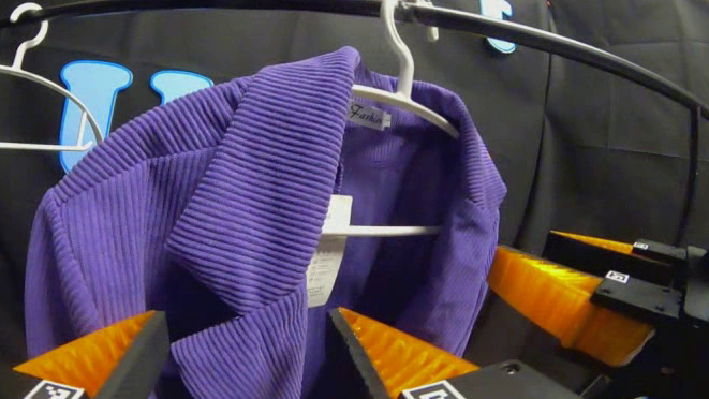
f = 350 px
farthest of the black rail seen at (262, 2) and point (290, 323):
The black rail seen at (262, 2).
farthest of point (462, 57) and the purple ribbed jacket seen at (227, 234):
Point (462, 57).
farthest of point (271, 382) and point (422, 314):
Point (422, 314).
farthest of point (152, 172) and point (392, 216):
Point (392, 216).
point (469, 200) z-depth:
24.7 centimeters.
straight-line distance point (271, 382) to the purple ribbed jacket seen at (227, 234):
8.8 centimeters.
